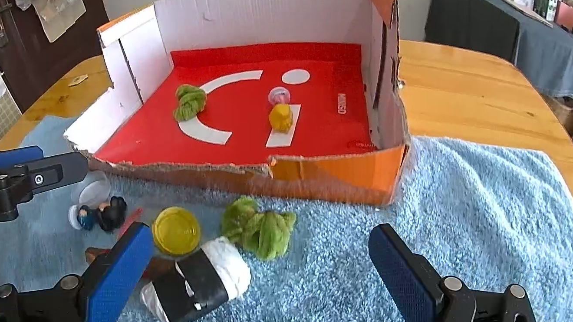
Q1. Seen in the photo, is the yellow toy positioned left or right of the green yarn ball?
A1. right

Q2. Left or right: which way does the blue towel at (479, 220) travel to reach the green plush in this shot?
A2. left

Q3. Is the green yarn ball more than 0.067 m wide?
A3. No

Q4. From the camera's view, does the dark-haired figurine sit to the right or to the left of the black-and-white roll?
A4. left

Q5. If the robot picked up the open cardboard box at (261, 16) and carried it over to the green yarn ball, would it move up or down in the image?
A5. down

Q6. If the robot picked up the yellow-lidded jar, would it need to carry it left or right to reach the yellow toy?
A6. right

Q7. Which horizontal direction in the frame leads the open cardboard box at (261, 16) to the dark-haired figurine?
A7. left

